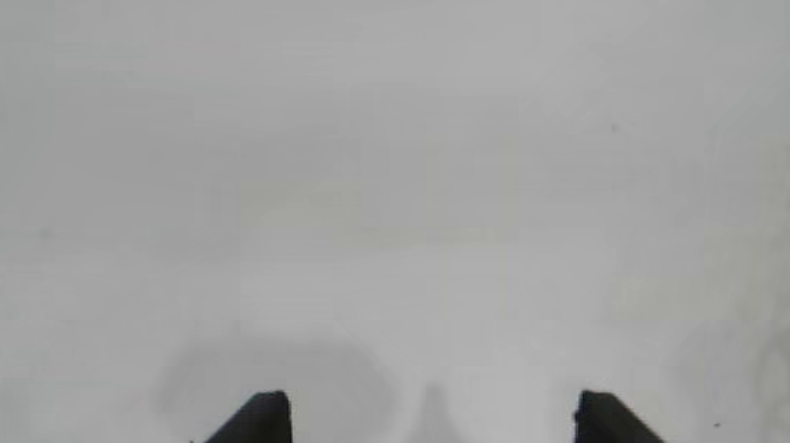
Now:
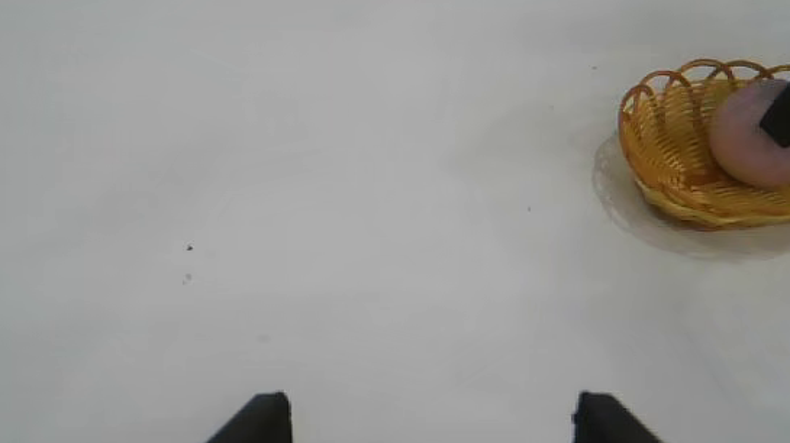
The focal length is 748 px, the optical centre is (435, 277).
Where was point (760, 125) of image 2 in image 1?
out of view
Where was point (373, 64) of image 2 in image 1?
[504, 88]
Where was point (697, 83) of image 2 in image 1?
out of view
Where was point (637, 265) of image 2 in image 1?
out of view
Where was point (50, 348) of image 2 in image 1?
out of view
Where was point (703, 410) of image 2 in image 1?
out of view
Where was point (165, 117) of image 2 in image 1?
[184, 169]
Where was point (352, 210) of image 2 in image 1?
[448, 389]
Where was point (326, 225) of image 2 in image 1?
[408, 412]
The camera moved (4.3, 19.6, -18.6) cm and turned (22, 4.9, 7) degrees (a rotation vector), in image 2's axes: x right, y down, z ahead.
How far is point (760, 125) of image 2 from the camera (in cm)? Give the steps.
In image 1: out of view, so can't triangulate
Depth by eye ≈ 42.7 cm
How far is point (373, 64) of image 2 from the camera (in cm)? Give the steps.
In image 1: (504, 88)
Lens distortion: small
Without the rotation = (504, 88) rotated by (-22, -4.9, -7) degrees = (433, 376)
Parallax in y = 376 − 64 = 312 px
Pixels from centre = 376 − 277 = 99 px
Depth = (focal length × move down − pixels from centre × move ahead) / parallax = (748 × 19.6 − 99 × (-18.6)) / 312 = (14660.8 − (-1841.4)) / 312 = 16502.2 / 312 = 52.9 cm
